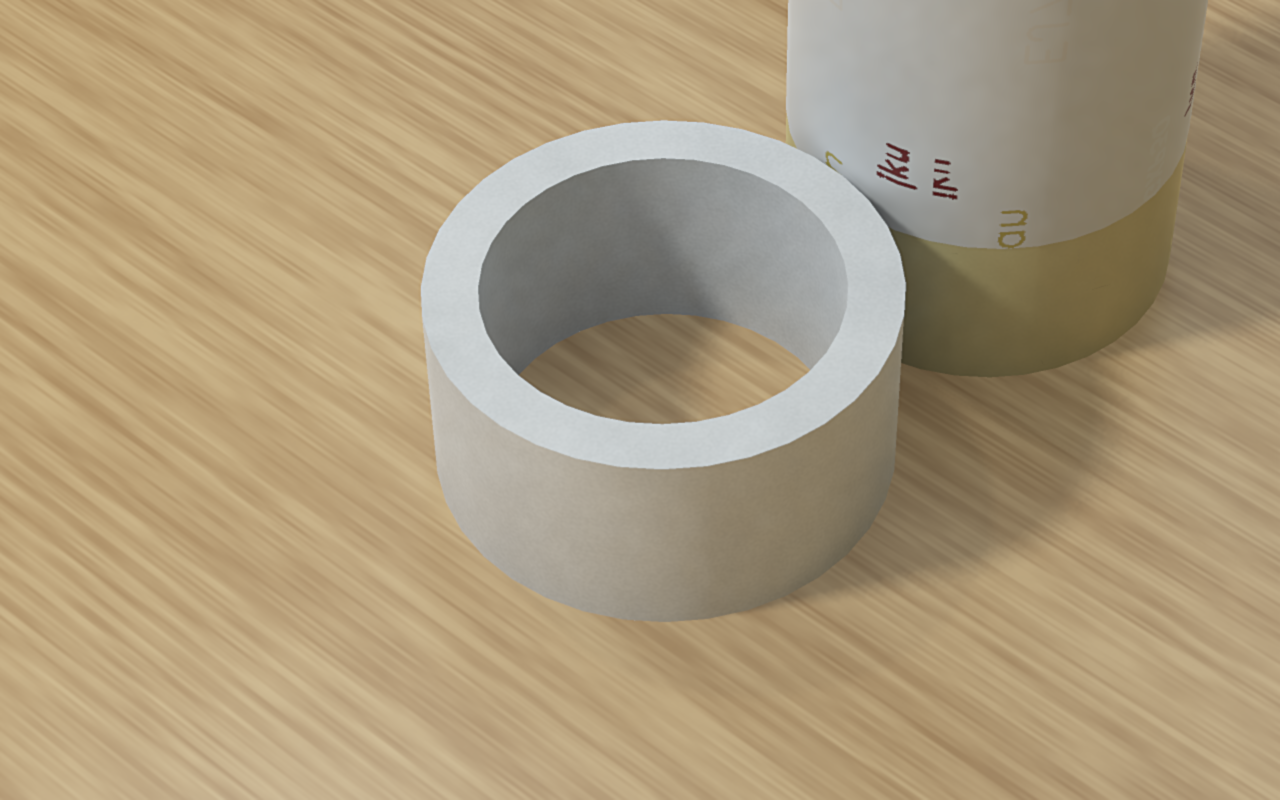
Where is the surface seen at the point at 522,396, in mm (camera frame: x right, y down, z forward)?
(-23, -1, 643)

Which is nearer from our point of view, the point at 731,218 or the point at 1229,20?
the point at 731,218

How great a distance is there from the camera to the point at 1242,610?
664mm

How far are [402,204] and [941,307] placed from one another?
134mm

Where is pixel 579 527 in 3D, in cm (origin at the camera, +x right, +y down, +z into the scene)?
(-1.2, 2.6, 64.7)

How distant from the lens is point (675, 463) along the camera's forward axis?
630mm

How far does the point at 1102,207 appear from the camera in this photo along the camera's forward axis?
0.678 meters

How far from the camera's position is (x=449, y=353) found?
2.136 ft

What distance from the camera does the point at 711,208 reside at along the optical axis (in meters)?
0.697

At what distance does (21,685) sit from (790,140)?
0.662ft

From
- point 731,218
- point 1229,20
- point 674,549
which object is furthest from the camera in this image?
point 1229,20

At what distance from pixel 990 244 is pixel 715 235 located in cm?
6.2

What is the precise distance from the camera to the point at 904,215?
679mm

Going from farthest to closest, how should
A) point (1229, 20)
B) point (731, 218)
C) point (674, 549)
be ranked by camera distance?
1. point (1229, 20)
2. point (731, 218)
3. point (674, 549)

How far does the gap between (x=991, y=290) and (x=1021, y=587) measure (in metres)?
0.065

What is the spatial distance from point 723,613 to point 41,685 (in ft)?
0.459

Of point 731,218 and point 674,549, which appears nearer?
point 674,549

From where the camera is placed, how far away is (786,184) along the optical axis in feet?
2.238

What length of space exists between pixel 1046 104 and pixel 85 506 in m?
0.220

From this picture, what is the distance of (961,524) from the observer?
2.235 ft

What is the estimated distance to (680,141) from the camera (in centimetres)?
69.2

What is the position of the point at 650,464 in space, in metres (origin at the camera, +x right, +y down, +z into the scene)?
(0.002, 0.013, 0.630)

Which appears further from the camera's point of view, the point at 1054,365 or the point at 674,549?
the point at 1054,365
